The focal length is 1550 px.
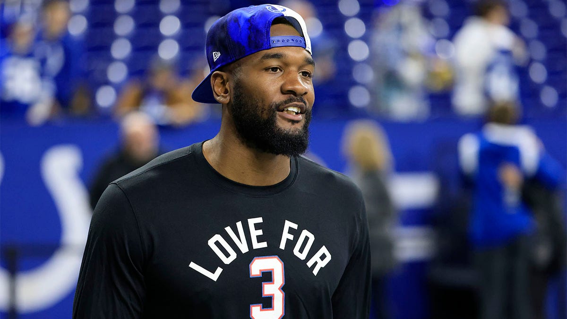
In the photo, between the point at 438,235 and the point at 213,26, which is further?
the point at 438,235

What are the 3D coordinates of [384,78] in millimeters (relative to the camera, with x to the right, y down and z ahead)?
(1079, -864, 16531)

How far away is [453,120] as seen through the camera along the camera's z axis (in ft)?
51.4

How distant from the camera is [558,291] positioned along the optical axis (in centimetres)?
1375

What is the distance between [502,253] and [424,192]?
2.87 meters

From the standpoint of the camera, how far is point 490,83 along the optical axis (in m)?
16.3

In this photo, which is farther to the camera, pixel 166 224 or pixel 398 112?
pixel 398 112

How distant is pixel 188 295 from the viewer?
4301 millimetres

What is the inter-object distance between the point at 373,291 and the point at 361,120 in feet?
6.56

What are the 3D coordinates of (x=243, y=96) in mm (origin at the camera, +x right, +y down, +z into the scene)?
(-118, -187, 4555)

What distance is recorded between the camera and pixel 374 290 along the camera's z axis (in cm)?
1379

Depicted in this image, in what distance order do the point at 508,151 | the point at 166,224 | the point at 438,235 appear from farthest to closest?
1. the point at 438,235
2. the point at 508,151
3. the point at 166,224

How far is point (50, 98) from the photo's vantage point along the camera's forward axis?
15031 millimetres

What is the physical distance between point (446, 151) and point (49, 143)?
13.4 ft

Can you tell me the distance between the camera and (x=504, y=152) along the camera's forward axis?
12.8 m

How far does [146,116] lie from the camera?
1398 centimetres

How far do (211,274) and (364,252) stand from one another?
2.75ft

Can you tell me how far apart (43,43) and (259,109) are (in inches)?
438

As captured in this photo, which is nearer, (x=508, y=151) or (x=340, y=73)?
(x=508, y=151)

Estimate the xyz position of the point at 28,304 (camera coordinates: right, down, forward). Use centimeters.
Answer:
(-230, 131, 1391)

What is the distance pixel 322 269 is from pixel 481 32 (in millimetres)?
12138

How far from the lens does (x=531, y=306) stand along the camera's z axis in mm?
13898

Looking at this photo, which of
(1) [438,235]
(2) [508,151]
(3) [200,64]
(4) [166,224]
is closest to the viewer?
(4) [166,224]
